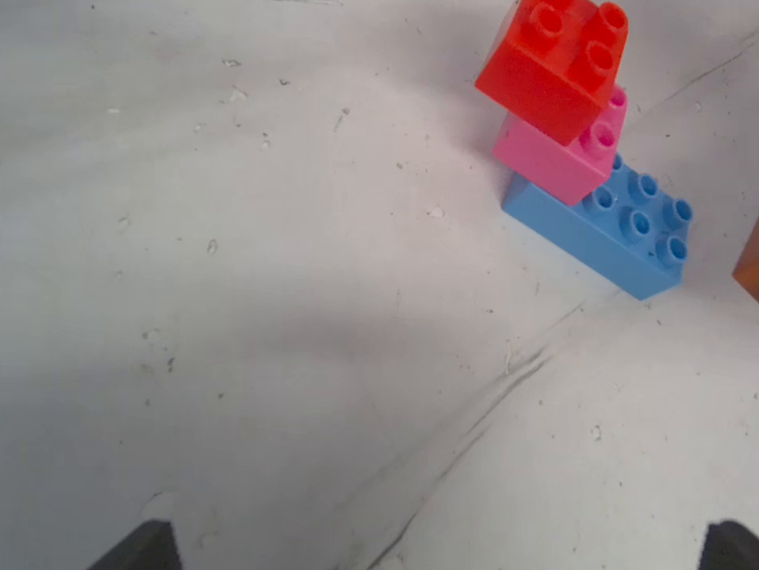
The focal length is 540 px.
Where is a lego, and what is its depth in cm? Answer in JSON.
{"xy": [557, 52], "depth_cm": 13.9}
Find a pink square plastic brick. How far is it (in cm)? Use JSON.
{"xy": [567, 168], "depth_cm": 15.9}
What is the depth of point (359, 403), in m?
0.144
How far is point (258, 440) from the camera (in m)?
0.131
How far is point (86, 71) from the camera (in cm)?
14.4
